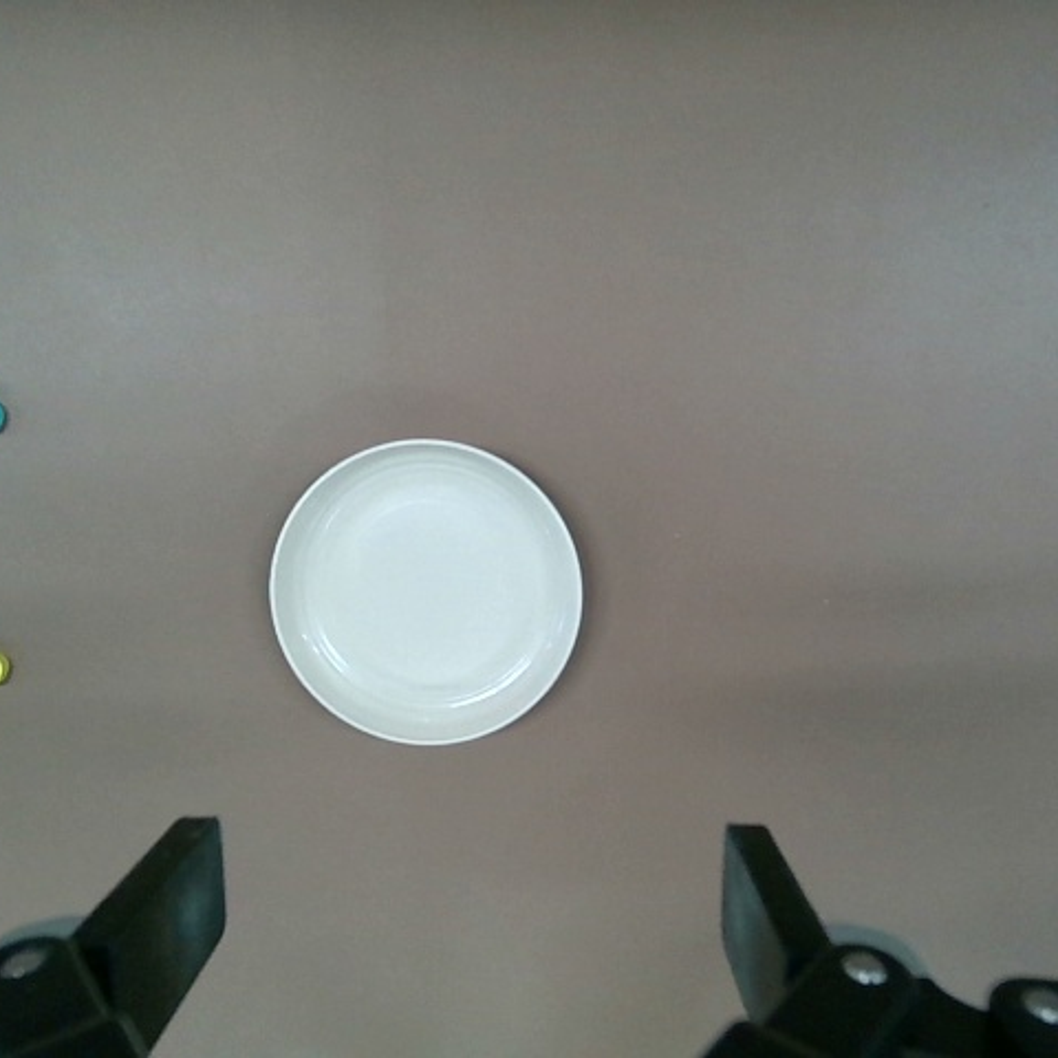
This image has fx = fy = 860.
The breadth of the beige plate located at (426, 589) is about 20 cm.
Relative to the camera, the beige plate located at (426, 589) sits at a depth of 56 cm.
